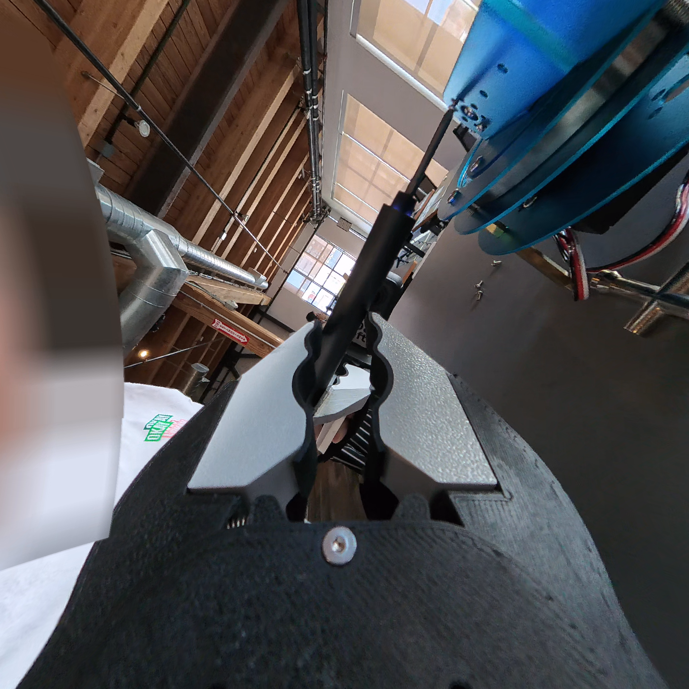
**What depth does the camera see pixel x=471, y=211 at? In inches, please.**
5.0 inches

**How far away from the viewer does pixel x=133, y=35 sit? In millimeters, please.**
1881 millimeters

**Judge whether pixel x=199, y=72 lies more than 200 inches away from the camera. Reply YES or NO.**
NO

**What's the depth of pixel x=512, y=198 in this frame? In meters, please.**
0.099 meters

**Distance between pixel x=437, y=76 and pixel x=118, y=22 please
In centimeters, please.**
368.0 centimeters

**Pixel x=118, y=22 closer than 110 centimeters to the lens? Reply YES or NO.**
NO

